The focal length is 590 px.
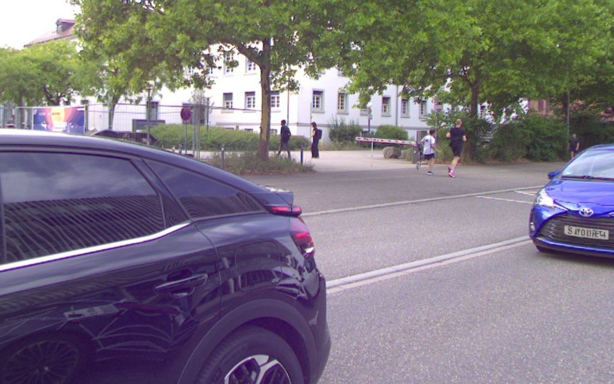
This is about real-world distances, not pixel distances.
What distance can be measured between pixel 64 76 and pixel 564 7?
24829mm

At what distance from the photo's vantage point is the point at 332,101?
44682 mm

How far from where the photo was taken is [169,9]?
13.9m

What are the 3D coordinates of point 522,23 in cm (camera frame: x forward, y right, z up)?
(2536, 859, 663)

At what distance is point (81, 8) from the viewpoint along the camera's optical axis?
15.2 metres

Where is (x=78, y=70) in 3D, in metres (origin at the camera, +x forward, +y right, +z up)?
(27.77, -11.35, 5.73)

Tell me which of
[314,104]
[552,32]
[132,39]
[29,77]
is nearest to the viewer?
[132,39]

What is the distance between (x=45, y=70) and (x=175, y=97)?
14200mm

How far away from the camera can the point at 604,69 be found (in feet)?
115

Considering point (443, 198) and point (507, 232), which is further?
point (443, 198)

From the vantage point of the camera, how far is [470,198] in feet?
49.1

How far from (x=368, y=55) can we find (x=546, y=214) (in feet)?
26.5

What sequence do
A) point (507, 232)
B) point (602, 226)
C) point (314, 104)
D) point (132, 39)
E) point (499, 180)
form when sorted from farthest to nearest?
1. point (314, 104)
2. point (499, 180)
3. point (132, 39)
4. point (507, 232)
5. point (602, 226)

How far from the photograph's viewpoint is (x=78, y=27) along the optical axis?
16755mm

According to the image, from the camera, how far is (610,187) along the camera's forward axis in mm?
8242

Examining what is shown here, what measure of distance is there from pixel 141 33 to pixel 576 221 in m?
10.8

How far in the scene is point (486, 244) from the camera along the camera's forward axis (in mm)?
9170

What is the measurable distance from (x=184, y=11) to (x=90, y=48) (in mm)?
6309

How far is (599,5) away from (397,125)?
21765 millimetres

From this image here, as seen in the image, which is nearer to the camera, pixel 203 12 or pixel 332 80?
pixel 203 12

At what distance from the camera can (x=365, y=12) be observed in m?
15.5

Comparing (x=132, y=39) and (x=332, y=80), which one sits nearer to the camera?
(x=132, y=39)

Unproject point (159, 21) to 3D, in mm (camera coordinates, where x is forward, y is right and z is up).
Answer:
(15262, -3947, 4407)
